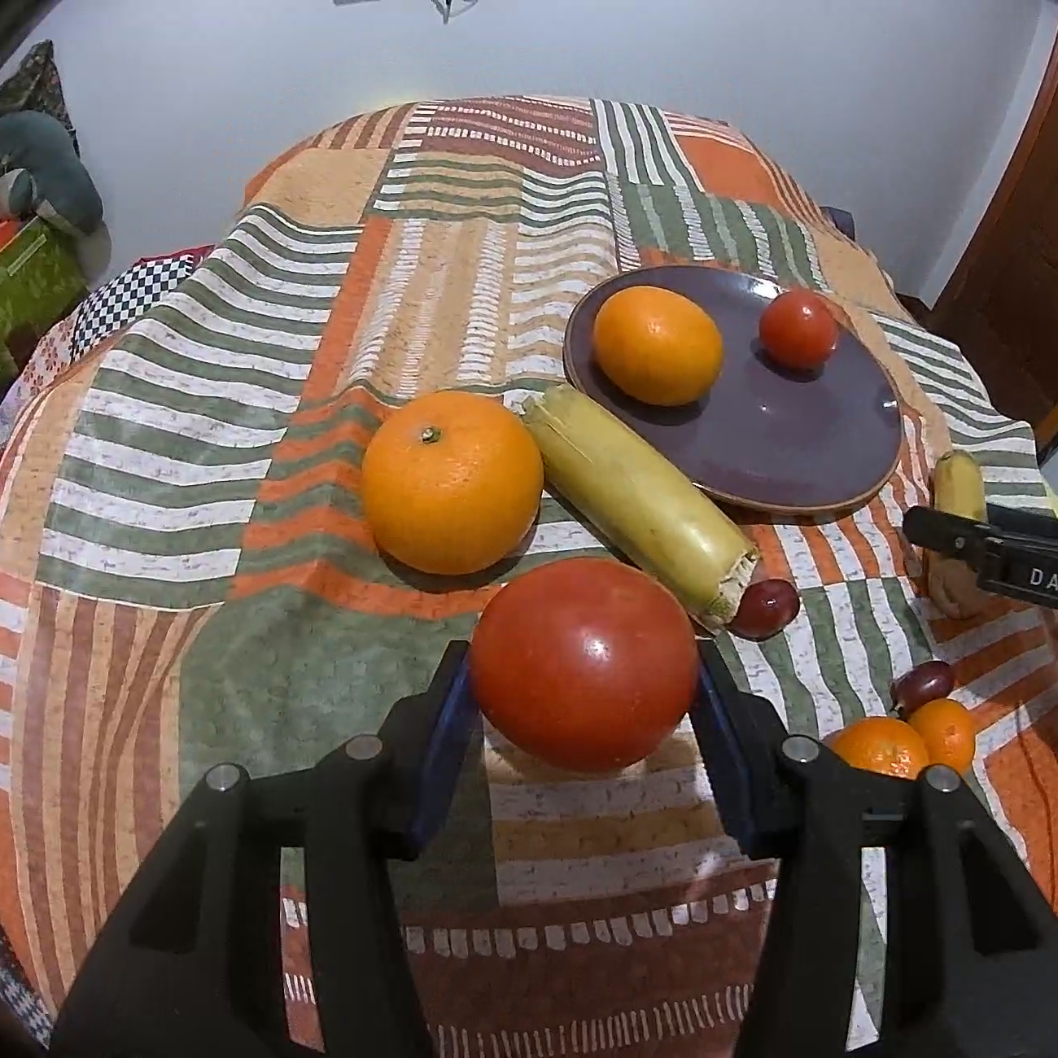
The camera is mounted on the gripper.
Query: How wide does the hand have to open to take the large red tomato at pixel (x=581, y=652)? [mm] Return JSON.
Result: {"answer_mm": 46}
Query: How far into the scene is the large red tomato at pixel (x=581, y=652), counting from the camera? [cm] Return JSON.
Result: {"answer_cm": 9.0}
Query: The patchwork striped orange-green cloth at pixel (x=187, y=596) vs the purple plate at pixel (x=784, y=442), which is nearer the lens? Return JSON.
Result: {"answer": "patchwork striped orange-green cloth"}
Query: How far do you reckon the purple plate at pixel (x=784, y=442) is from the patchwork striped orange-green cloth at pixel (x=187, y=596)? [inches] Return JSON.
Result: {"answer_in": 11.0}
